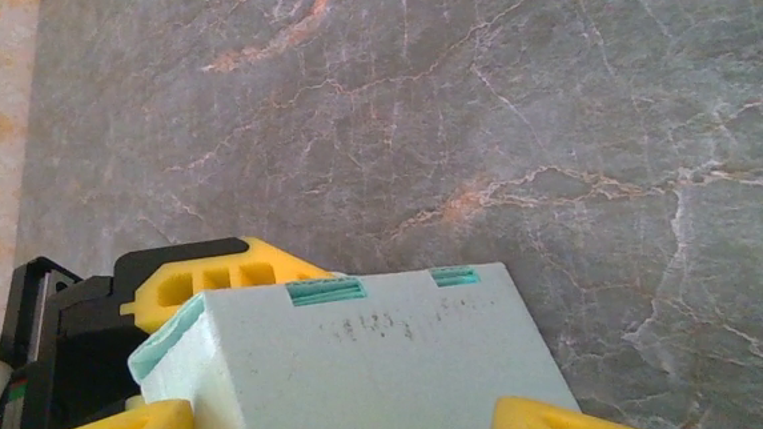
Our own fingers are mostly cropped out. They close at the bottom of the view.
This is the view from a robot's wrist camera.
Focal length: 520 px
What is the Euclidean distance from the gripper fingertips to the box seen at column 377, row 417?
Around 0.6 cm, I'd say.
